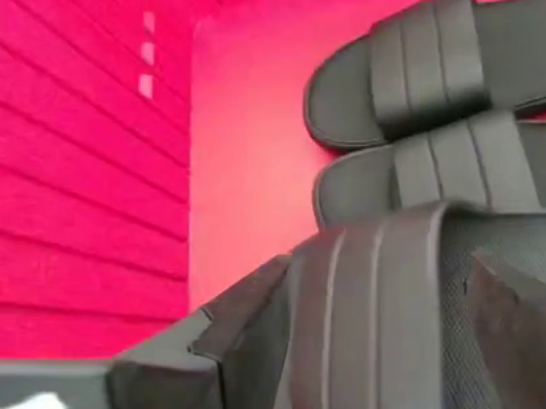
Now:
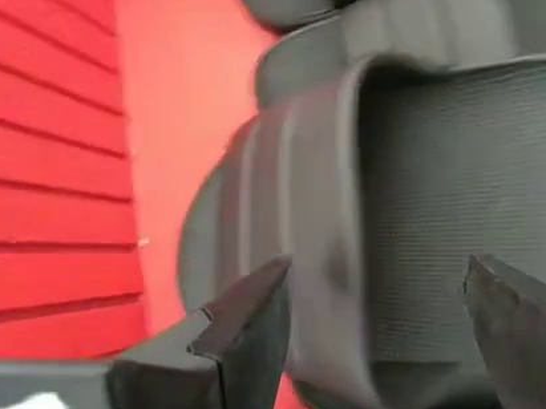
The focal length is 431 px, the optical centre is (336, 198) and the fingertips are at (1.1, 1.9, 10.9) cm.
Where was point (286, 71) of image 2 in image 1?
[342, 185]
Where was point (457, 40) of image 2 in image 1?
[491, 182]
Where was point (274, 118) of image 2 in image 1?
[363, 232]
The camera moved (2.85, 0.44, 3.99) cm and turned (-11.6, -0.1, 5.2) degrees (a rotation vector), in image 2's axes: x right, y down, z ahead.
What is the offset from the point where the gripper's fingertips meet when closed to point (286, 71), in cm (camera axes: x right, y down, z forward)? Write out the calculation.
Same point in image 1: (342, 185)
Lens distortion: small
Without the rotation = (342, 185) rotated by (11.6, 0.1, -5.2) degrees = (338, 95)
Parallax in x = 338 − 286 = 52 px
Pixels from centre = 338 − 336 = 2 px
Depth = (focal length × move right − pixels from centre × move ahead) ÷ parallax = (431 × 2.85 − 2 × 3.99) ÷ 52 = (1228.35 − 7.98) ÷ 52 = 1220.37 ÷ 52 = 23.5 cm
Right of the camera = (x − centre x) × depth ÷ focal length = (286 − 336) × 23.5 ÷ 431 = -2.7 cm
Down from the camera = (y − centre y) × depth ÷ focal length = (71 − 198) × 23.5 ÷ 431 = -6.9 cm
Offset = (right, down, depth) − fingertips = (-2.7, -6.9, 23.5) − (1.1, 1.9, 10.9) = (-3.8, -8.8, 12.6) cm
Would the fingertips close on that exact spot? no
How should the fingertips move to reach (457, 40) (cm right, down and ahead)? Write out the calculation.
Same point in image 1: (491, 182)
Lens distortion: small
Without the rotation = (491, 182) rotated by (11.6, 0.1, -5.2) degrees = (491, 78)
Parallax in y = 78 − 40 = 38 px
Pixels from centre = 78 − 198 = -120 px
Depth = (focal length × move down − pixels from centre × move ahead) ÷ parallax = (431 × 0.44 − (-120) × 3.99) ÷ 38 = (189.64 − (-478.8)) ÷ 38 = 668.44 ÷ 38 = 17.6 cm
Right of the camera = (x − centre x) × depth ÷ focal length = (457 − 336) × 17.6 ÷ 431 = 4.9 cm
Down from the camera = (y − centre y) × depth ÷ focal length = (40 − 198) × 17.6 ÷ 431 = -6.5 cm
Offset = (right, down, depth) − fingertips = (4.9, -6.5, 17.6) − (1.1, 1.9, 10.9) = (3.8, -8.4, 6.7) cm
Would the fingertips close on that exact spot? no
